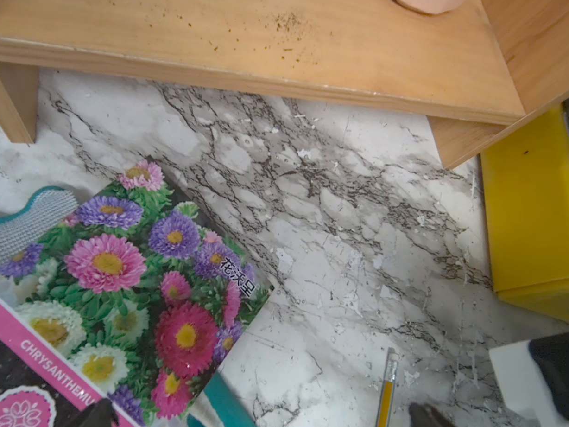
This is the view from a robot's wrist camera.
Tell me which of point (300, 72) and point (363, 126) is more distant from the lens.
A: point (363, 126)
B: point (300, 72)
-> A
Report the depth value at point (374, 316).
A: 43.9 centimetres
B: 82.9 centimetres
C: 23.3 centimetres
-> C
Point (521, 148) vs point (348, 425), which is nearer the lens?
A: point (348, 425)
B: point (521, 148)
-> A
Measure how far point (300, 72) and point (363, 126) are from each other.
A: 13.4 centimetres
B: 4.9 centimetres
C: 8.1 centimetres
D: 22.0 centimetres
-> A
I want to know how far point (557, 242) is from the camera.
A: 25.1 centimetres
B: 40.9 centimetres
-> A
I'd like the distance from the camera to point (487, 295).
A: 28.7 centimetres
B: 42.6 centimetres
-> A
